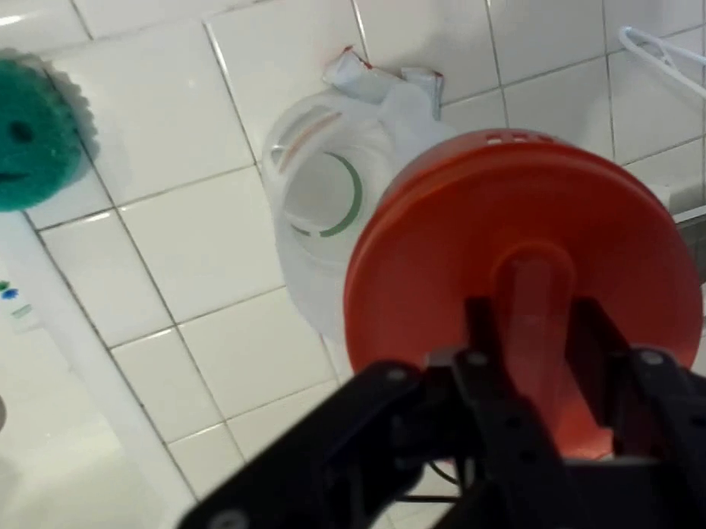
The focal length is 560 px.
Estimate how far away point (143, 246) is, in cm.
44.6
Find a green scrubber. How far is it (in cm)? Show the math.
Location: (6, 131)
Opposite edges: (14, 61), (14, 209)
Span in the image = 209 − 61 = 148 px
Physical span ≈ 9.4 cm
Depth = focal length × physical span / span in the image = 560 × 9.4 / 148 = 35.6 cm
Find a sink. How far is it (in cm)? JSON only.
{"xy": [61, 425], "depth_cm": 67.8}
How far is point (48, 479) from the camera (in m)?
0.695
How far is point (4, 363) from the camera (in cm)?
62.7
